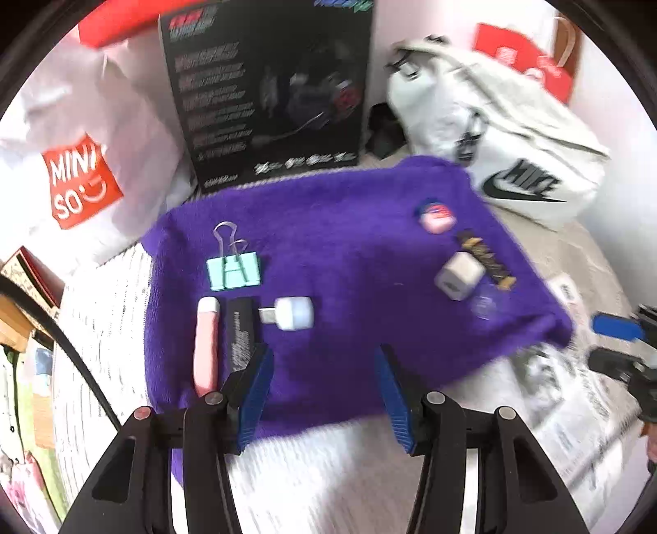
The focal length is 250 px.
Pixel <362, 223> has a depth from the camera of 241mm.
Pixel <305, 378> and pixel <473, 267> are 162mm apart.
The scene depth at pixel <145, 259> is 223mm.
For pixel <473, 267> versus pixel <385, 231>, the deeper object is pixel <385, 231>.
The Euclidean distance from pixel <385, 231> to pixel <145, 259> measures 256mm.
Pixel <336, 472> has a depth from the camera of 134mm.
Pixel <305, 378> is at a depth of 164mm.
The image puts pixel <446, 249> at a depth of 228mm.
